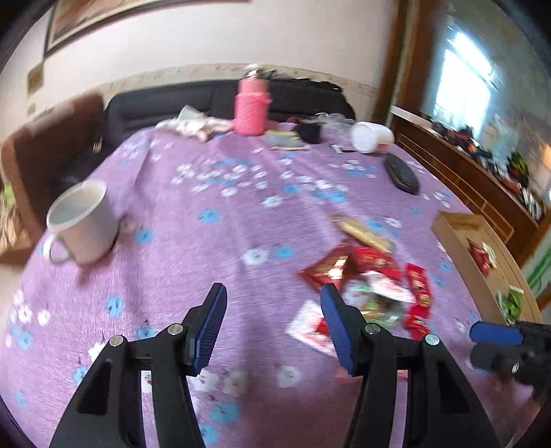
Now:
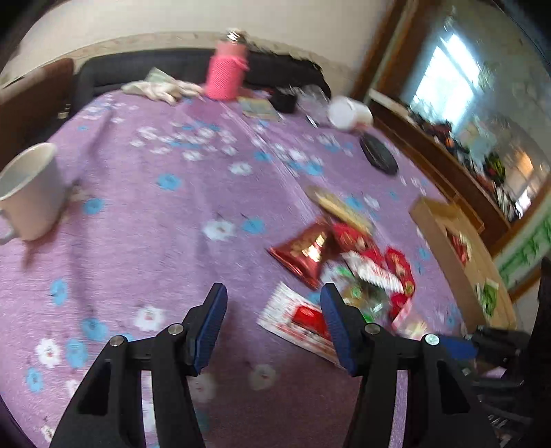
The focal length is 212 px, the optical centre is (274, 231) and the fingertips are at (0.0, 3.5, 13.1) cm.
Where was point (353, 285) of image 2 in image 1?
[371, 299]
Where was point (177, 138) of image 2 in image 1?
[213, 175]
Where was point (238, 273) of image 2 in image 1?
[272, 292]
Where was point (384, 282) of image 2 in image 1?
[400, 295]
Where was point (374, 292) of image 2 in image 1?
[391, 305]
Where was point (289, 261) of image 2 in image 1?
[316, 281]
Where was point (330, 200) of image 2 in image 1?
[352, 225]
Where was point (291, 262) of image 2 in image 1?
[318, 282]
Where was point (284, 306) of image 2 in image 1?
[310, 318]
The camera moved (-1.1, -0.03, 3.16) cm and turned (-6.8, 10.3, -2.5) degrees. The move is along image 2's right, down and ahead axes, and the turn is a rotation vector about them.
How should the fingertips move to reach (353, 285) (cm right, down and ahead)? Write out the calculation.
Same point in image 1: (371, 299)
Lens distortion: too large to triangulate
Estimated depth ≈ 16.1 cm
Right of the camera ≈ 6.5 cm
Down from the camera ≈ 4.3 cm
Offset = (right, down, depth) - fingertips = (6.5, 4.3, 16.1) - (0.0, 3.5, 13.1) = (6.5, 0.8, 3.0) cm
Would the fingertips close on that exact spot? no
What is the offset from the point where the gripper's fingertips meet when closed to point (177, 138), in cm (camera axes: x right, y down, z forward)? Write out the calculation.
Same point in image 1: (213, 175)
Lens distortion: too large to triangulate
Estimated depth ≈ 26.2 cm
Right of the camera ≈ -14.0 cm
Down from the camera ≈ -13.4 cm
Offset = (right, down, depth) - fingertips = (-14.0, -13.4, 26.2) - (0.0, 3.5, 13.1) = (-14.0, -16.9, 13.1) cm
Would the fingertips close on that exact spot? no
